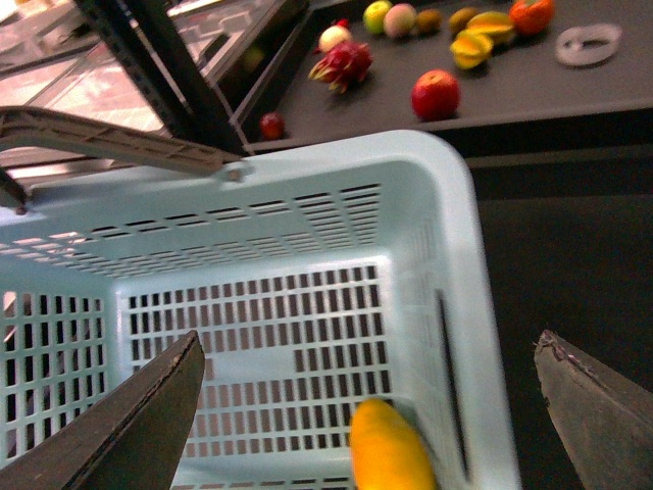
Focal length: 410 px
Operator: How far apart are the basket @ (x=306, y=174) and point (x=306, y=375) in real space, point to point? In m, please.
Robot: 0.244 m.
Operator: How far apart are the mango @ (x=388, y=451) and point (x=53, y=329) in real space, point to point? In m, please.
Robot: 0.305 m.
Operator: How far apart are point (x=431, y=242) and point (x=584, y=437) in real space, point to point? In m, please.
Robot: 0.158 m.
